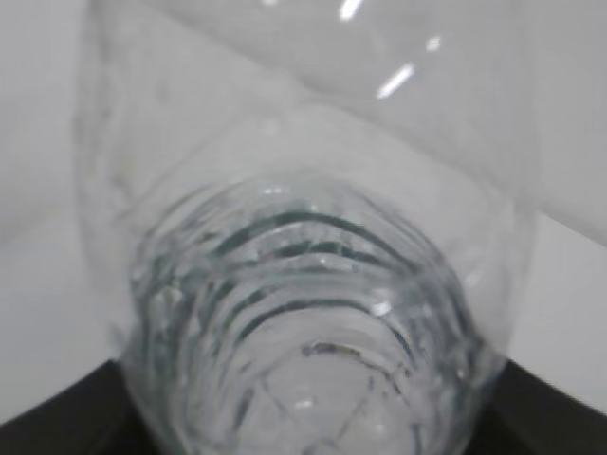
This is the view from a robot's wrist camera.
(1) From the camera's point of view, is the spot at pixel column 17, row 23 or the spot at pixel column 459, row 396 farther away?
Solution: I think the spot at pixel column 17, row 23.
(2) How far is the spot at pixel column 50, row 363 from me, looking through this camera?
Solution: Estimated at 10.2 inches.
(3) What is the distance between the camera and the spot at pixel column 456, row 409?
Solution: Roughly 3.4 inches.
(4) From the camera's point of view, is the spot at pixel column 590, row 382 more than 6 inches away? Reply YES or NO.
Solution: YES
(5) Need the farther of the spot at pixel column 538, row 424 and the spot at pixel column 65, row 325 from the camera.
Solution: That's the spot at pixel column 65, row 325.
